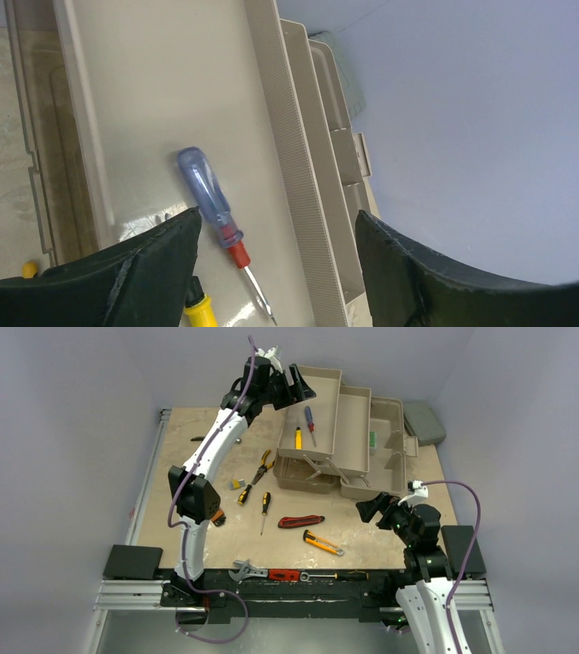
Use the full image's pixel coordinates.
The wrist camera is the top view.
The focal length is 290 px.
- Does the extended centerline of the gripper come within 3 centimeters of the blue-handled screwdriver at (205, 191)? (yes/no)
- no
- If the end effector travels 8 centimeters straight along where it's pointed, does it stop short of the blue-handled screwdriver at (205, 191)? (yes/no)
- no
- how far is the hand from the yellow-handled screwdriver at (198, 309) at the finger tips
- 10.6 centimeters
